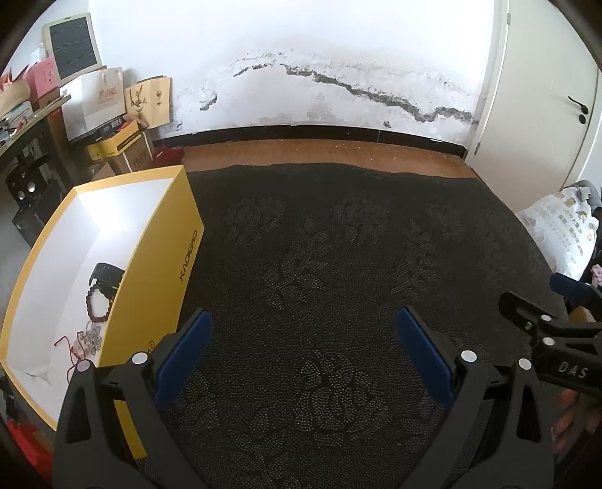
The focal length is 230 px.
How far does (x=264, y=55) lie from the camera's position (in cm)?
100.6

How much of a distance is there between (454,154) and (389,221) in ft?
5.748

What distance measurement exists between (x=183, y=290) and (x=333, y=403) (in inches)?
7.89

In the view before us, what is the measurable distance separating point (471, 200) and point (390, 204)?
0.215 meters

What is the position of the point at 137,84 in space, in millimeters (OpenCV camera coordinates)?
(-1014, -980, 882)

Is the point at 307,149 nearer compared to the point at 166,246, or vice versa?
the point at 166,246

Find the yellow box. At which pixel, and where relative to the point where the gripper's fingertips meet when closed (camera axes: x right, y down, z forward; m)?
[158, 271], offset (-0.133, -0.009, 0.053)

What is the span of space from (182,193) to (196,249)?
8.0cm

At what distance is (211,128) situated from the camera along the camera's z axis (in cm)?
135.2

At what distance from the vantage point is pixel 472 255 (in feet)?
0.956

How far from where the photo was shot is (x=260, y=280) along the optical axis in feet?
0.859

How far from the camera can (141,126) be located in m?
0.987

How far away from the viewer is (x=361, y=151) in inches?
54.11

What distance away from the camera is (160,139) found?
133.3cm

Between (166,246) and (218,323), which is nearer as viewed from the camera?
(166,246)

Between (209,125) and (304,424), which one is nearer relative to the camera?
(304,424)

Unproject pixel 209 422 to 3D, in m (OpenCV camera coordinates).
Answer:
(-0.087, 0.166, 0.155)

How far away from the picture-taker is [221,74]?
1.069 metres

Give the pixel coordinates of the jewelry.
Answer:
(96,320)
